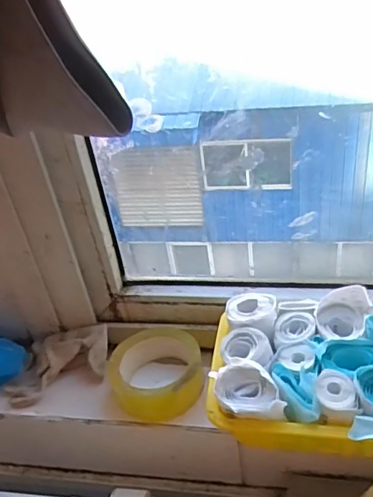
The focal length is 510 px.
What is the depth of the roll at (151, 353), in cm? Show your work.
Endpoints: (107, 376), (205, 376)
Real size ≈ 11.8 cm
Size in the image = 205 - 107 = 98 px
Distance = focal length * real size / size in the image = 510 * 11.8 / 98 = 61.4 cm
